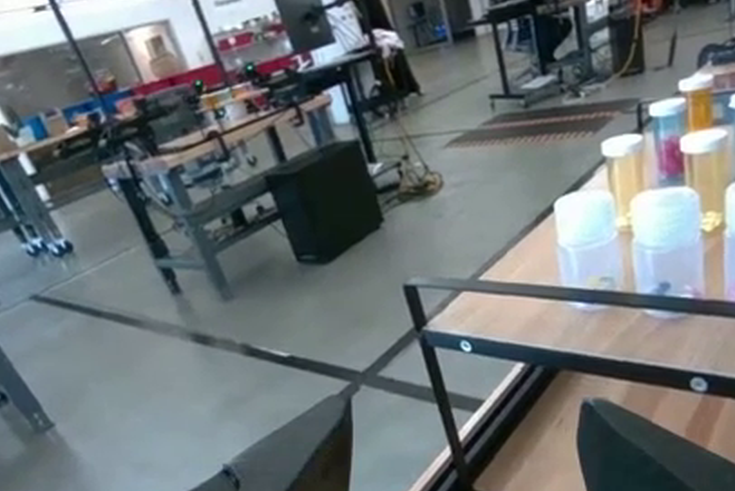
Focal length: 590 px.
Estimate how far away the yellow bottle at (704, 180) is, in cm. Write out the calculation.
Actual size ≈ 6.0 cm
Edges: (704, 131), (704, 231)
Apparent size = 231 - 131 = 100 px
Distance from the camera = focal length · actual size / apparent size = 590 · 6.0 / 100 = 35.4 cm
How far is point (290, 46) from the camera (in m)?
3.844
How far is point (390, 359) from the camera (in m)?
2.254
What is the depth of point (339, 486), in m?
0.091
